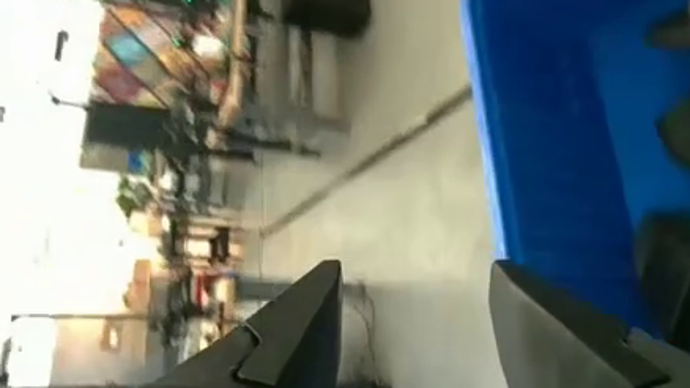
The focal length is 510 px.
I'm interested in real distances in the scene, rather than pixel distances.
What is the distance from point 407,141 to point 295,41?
4.821 ft

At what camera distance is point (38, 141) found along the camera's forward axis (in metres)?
4.16

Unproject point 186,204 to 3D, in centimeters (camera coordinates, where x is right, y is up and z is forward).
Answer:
(-147.2, -9.7, 489.0)

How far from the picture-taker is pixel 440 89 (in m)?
2.68

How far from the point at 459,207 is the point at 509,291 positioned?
2.39 meters

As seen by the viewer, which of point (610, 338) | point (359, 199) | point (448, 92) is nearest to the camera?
point (610, 338)

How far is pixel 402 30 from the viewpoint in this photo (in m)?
3.12

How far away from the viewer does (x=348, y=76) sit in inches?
149.65

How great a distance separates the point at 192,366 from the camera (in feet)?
0.20

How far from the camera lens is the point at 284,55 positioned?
12.305 ft

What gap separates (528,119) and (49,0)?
4580mm

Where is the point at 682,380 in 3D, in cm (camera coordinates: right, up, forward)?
(4.0, -2.2, 5.7)

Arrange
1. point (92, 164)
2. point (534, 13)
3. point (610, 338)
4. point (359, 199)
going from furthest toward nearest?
point (92, 164) → point (359, 199) → point (534, 13) → point (610, 338)

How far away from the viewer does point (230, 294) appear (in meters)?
2.94

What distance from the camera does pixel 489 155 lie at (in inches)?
19.29

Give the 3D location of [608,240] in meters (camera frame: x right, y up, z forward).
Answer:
(0.277, -0.049, 0.514)

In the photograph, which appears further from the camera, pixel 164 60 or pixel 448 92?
pixel 164 60

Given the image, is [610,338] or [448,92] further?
[448,92]

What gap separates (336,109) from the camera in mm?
3881

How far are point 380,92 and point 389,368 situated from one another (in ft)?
5.56

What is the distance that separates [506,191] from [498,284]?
396mm

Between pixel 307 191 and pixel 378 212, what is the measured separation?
128.3 cm

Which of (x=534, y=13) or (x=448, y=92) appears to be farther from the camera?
(x=448, y=92)
